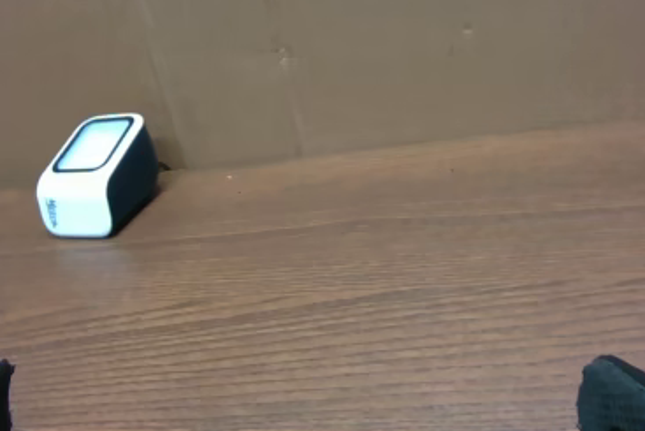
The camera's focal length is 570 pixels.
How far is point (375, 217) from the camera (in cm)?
50.4
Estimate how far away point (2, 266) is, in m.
0.56
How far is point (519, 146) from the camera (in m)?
0.57
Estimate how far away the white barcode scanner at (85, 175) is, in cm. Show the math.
Real size ≈ 11.4 cm
Edge pixels: (41, 175), (155, 175)
Apparent size = 155 - 41 = 114 px
Depth = focal length × real size / apparent size = 570 × 11.4 / 114 = 57.0 cm
